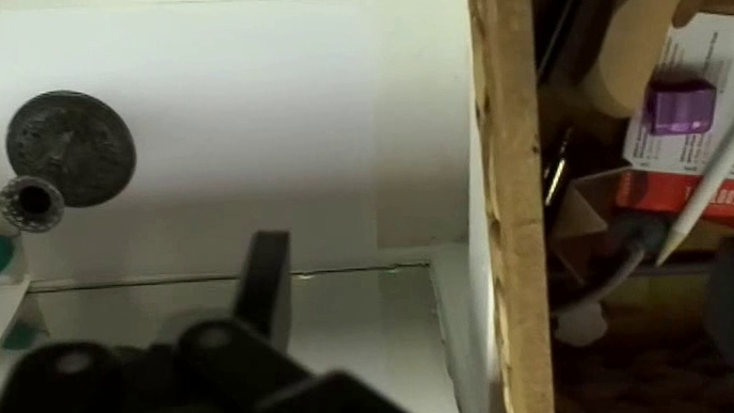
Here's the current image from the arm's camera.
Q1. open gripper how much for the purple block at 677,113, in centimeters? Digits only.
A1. 2.6

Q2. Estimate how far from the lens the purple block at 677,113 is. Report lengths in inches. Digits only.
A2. 12.4

